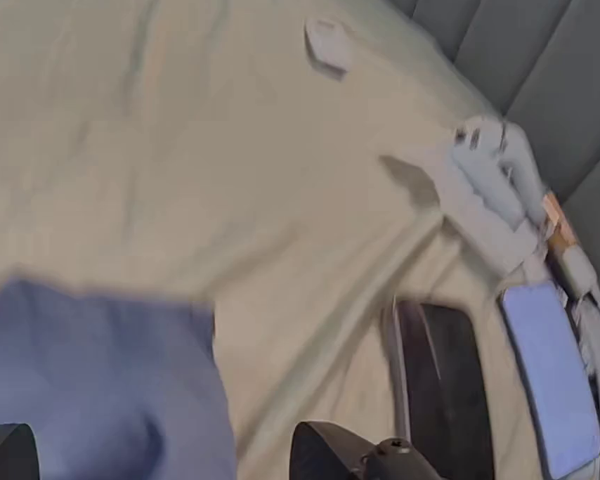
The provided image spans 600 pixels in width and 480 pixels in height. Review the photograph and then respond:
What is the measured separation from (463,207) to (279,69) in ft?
0.751

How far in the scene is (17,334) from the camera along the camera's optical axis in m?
0.163

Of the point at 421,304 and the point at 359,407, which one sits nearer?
the point at 359,407

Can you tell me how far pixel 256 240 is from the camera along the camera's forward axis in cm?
25.5

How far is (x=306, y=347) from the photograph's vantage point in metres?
0.224

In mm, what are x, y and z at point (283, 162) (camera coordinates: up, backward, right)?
(60, -311, -11)

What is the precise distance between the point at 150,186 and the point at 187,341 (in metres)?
0.111

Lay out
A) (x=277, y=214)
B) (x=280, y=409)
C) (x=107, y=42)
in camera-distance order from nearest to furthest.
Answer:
(x=280, y=409), (x=277, y=214), (x=107, y=42)

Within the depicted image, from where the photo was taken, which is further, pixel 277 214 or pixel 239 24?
pixel 239 24

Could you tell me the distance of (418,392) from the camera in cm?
23.6

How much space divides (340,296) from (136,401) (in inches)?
5.45

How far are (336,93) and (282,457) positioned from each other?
0.349 metres

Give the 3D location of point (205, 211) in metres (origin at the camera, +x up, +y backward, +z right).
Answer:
(0.019, -0.254, -0.061)

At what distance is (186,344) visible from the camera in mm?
198

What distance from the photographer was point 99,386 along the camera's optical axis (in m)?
0.165

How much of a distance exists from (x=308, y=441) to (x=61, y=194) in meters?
0.212

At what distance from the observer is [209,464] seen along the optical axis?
0.166m

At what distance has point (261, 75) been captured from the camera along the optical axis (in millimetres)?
383

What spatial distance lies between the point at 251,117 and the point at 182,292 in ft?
0.596

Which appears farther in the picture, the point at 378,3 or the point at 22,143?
the point at 378,3

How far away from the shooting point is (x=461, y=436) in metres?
0.229

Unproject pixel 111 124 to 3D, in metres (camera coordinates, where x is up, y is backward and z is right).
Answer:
(0.092, -0.273, -0.139)

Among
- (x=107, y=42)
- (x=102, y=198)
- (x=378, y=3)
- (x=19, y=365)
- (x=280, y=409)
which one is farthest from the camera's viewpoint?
(x=378, y=3)
